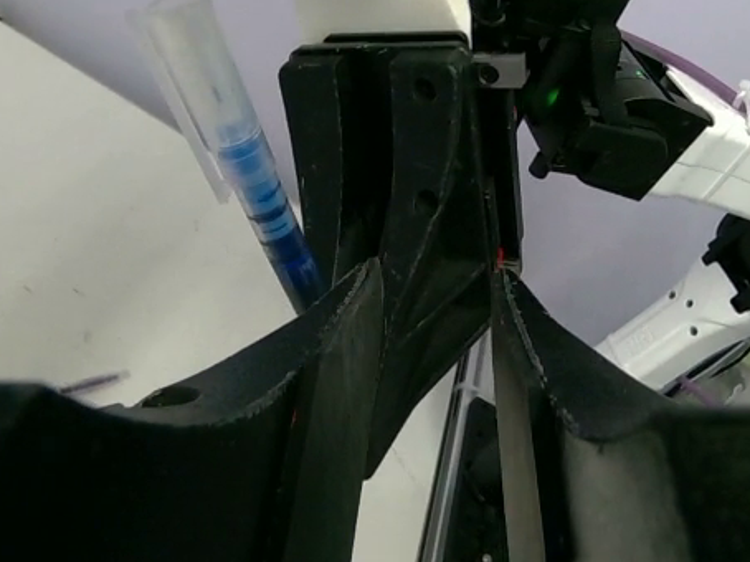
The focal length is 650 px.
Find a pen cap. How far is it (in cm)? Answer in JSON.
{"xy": [179, 23], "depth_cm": 11.0}
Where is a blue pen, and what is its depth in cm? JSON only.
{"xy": [194, 66], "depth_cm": 11.5}
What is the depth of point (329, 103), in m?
0.197
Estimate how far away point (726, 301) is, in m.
0.488
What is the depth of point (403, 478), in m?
0.619
